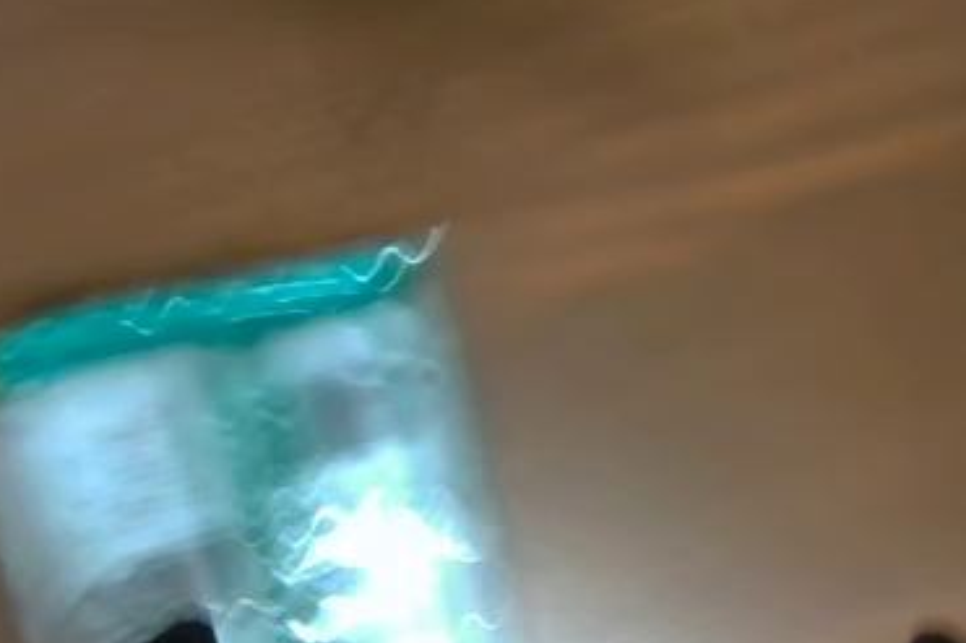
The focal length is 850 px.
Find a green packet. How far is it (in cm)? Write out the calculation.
Pixel: (220, 446)
Endpoints: (17, 620), (490, 532)
Size in the image = √((490 - 17)² + (620 - 532)²) = 481 px
Actual size ≈ 16.2 cm
Depth = focal length × actual size / size in the image = 850 × 16.2 / 481 = 28.6 cm
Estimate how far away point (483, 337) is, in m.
0.305
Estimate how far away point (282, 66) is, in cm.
28.9
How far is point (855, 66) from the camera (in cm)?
32.4
